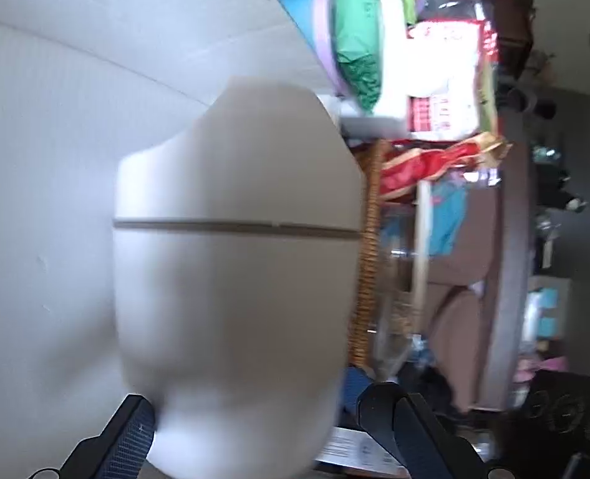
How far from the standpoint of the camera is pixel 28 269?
107mm

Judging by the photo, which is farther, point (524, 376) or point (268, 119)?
point (524, 376)

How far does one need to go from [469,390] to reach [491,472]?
72.54 inches

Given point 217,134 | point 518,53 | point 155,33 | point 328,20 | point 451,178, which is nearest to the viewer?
point 217,134

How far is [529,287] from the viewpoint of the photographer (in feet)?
5.856

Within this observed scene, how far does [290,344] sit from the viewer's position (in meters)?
0.112

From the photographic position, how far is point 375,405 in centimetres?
11.7

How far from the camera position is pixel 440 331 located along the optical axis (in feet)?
5.225

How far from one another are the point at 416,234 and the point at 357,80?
16.6cm

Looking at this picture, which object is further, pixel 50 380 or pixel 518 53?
pixel 518 53

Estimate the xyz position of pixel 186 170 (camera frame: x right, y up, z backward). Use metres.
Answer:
(-0.030, 0.020, -0.105)

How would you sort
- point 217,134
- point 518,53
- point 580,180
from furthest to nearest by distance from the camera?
point 580,180 → point 518,53 → point 217,134

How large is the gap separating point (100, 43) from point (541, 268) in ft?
7.347

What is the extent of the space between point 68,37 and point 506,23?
2.484 m

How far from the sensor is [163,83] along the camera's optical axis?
16.6 centimetres

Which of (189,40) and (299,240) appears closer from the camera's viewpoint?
(299,240)

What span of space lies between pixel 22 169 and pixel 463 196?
1597 millimetres

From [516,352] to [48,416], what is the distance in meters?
2.139

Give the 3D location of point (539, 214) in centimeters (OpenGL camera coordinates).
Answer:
(132.0, 18.7, -178.8)

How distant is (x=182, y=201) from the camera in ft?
0.344

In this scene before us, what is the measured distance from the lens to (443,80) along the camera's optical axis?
1.419 feet

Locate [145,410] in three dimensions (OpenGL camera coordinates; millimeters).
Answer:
(-46, -52, -104)

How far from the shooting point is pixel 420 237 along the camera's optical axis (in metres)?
0.382
